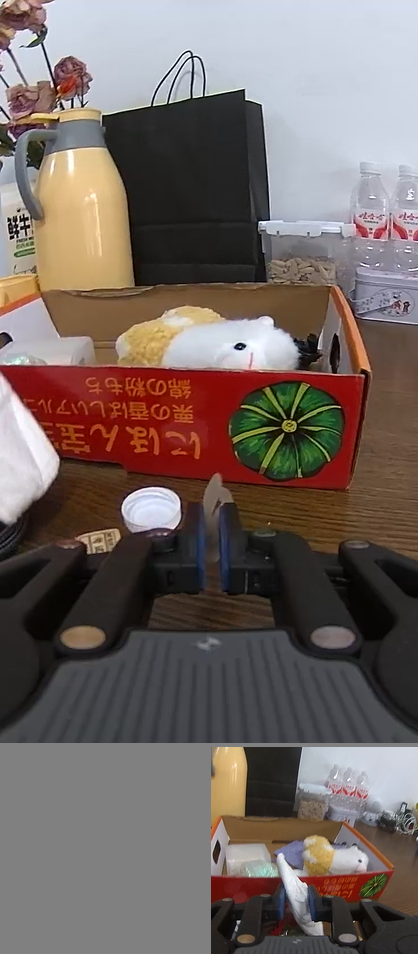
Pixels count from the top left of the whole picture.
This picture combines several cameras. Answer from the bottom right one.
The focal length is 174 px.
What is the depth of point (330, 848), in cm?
30.4
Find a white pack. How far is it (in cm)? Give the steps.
Pixel: (297, 894)
Endpoints: (288, 899), (308, 892)
Size in pixels = √((308 − 288)² + (899 − 892)²) = 21 px
Real size ≈ 1.7 cm
Distance from the camera = focal length × real size ÷ size in pixels = 174 × 1.7 ÷ 21 = 14.1 cm
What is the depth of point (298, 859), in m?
0.375
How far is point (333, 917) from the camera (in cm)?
7.9
